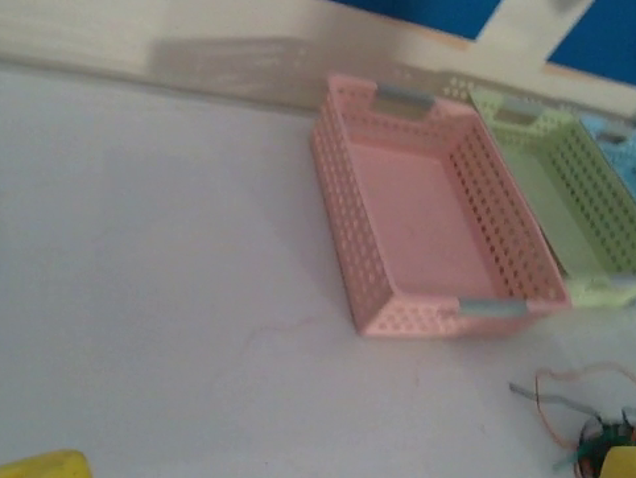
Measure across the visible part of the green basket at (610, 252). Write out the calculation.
Actual size ≈ 29.7 cm
Opposite edges: (535, 103), (633, 299)
Size in pixels = √((633 − 535)² + (299 − 103)²) = 219 px
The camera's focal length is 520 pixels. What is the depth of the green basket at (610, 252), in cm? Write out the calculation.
Depth = focal length × actual size / size in pixels = 520 × 29.7 / 219 = 70.5 cm
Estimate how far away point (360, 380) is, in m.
0.457
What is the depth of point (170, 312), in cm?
42.0
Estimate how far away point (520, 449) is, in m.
0.483
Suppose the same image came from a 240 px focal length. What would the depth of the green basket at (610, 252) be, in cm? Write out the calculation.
Depth = focal length × actual size / size in pixels = 240 × 29.7 / 219 = 32.5 cm
